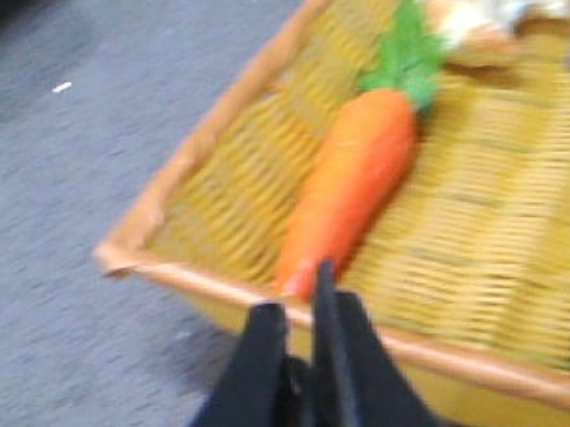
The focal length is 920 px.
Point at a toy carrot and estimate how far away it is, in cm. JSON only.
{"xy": [364, 156], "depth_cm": 41.6}
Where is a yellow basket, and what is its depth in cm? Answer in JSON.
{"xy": [561, 176], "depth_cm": 45.3}
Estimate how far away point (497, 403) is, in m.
0.29
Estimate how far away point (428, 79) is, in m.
0.47
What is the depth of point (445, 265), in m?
0.40
